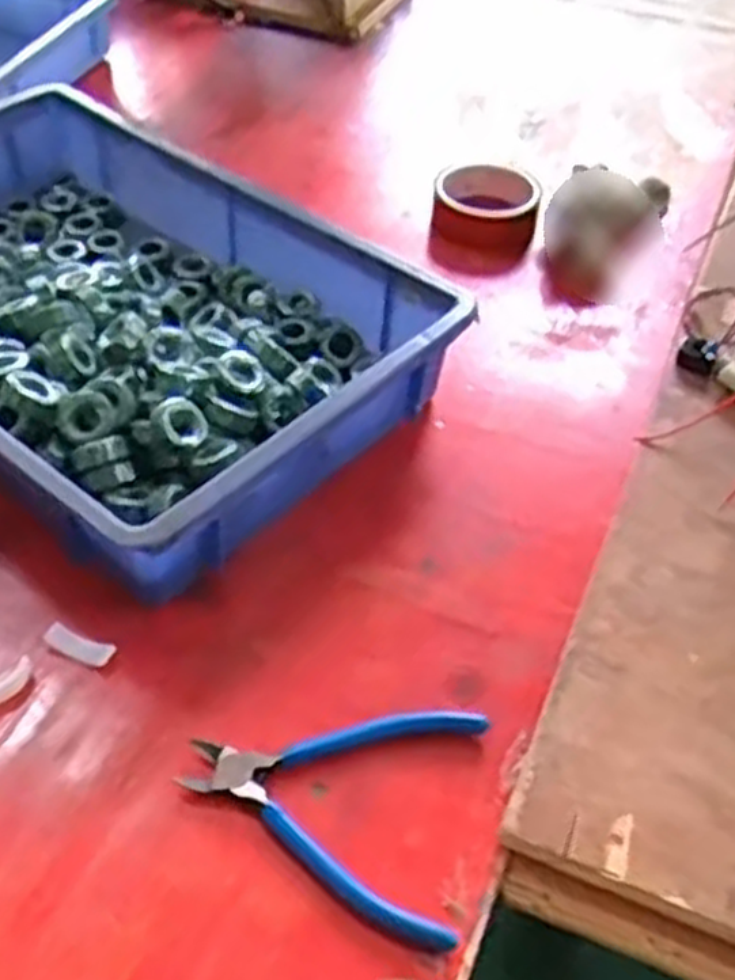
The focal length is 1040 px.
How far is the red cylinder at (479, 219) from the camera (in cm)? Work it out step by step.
Edge pixels: (485, 163), (485, 274)
Real span parallel to the image plane ≈ 9.2 cm
Span in the image = 274 - 163 = 111 px
Distance from the camera = focal length × real span / span in the image = 1040 × 9.2 / 111 = 86.2 cm
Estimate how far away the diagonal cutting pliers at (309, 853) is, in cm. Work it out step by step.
Edge pixels: (191, 741), (456, 946)
Real span parallel to the image plane ≈ 16.2 cm
Span in the image = √((456 - 191)² + (946 - 741)²) = 335 px
Distance from the camera = focal length × real span / span in the image = 1040 × 16.2 / 335 = 50.3 cm
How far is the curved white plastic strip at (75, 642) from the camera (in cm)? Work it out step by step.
Edge pixels: (45, 632), (111, 659)
Real span parallel to the image plane ≈ 3.9 cm
Span in the image = √((111 - 45)² + (659 - 632)²) = 71 px
Distance from the camera = focal length × real span / span in the image = 1040 × 3.9 / 71 = 57.1 cm
